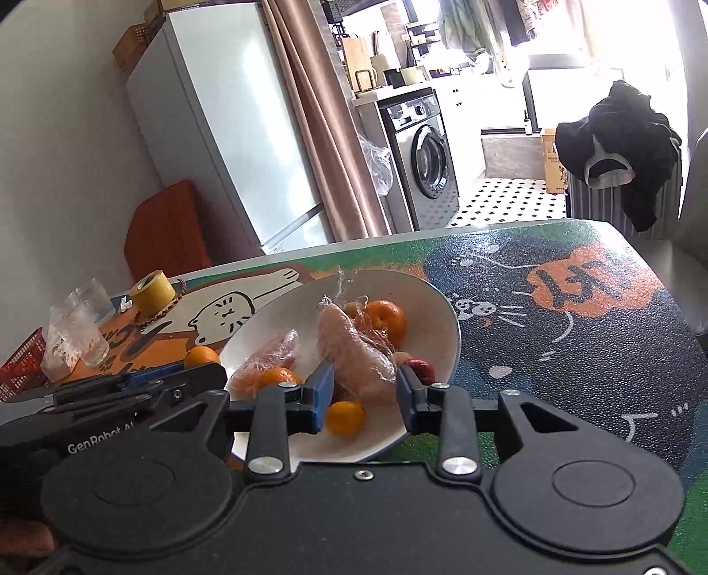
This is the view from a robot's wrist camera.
How far is it from pixel 599,189 over to the round white ceramic plate at 447,310? Answer in cm. -> 101.4 centimetres
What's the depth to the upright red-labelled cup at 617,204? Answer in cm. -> Upright red-labelled cup not visible
